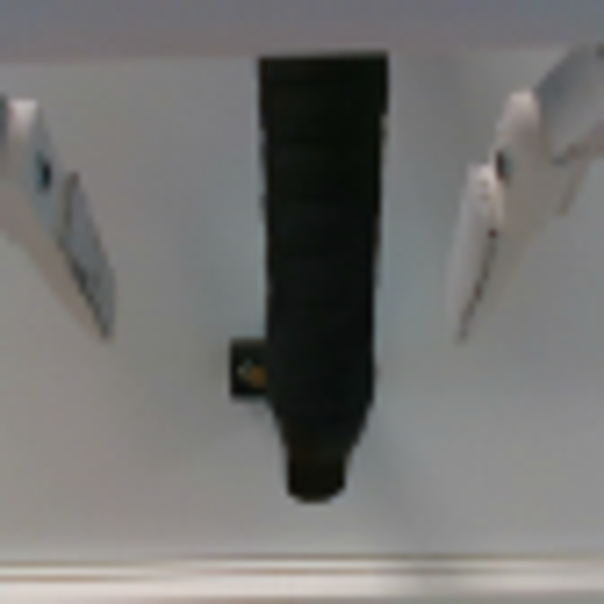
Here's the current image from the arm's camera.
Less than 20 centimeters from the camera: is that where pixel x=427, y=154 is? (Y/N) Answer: N.
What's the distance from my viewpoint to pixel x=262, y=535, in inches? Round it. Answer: Roughly 14 inches.
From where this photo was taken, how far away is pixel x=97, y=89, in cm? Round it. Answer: Roughly 27 centimeters.
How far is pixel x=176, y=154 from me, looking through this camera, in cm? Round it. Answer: Roughly 28 centimeters.
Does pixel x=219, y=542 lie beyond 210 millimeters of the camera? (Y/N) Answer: Y.
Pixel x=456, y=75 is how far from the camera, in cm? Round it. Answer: Roughly 27 centimeters.
